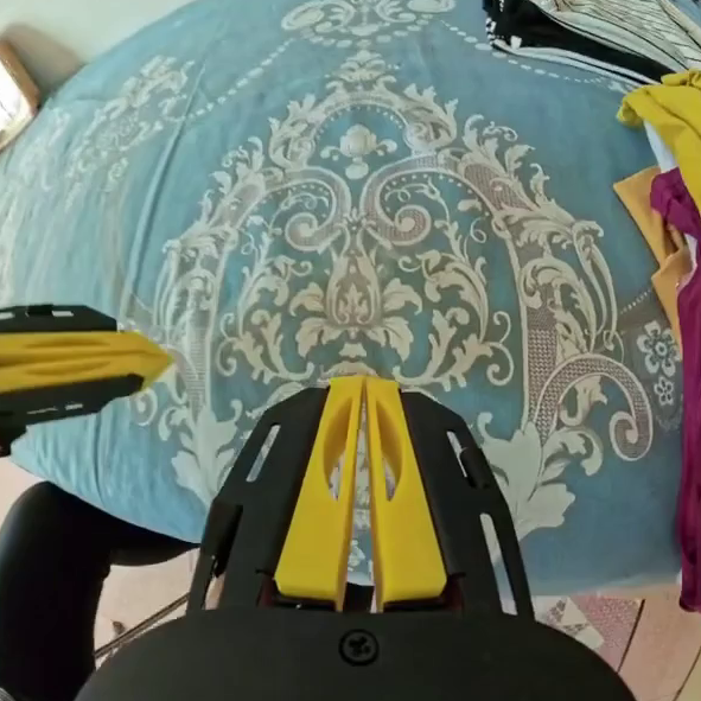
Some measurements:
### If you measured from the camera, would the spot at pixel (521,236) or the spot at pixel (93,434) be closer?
spot at pixel (521,236)

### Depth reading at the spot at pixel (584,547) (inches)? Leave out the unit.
7

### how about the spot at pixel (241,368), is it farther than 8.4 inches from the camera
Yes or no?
yes

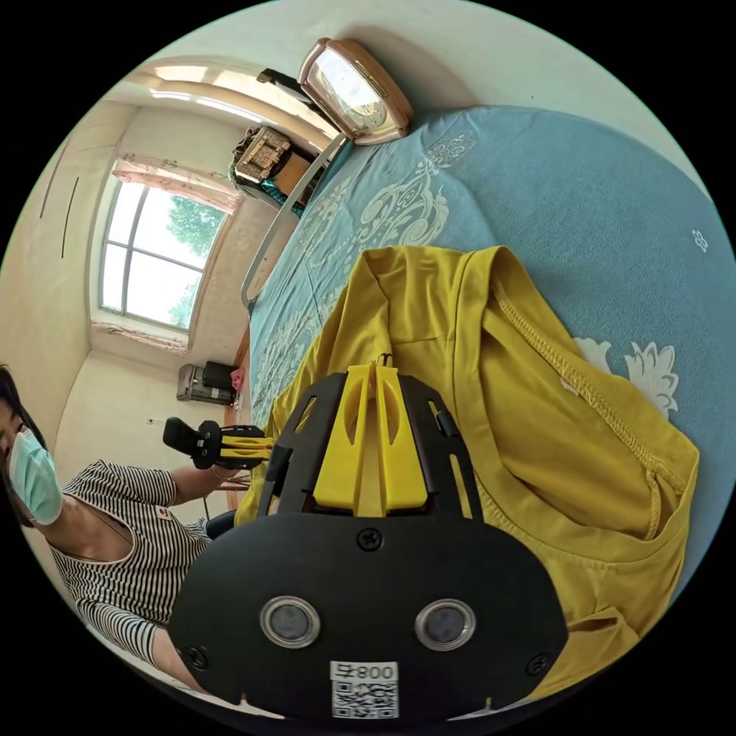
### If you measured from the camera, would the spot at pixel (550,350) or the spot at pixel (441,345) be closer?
spot at pixel (550,350)

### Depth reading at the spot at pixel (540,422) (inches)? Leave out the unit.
5

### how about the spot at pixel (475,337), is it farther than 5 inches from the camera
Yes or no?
yes

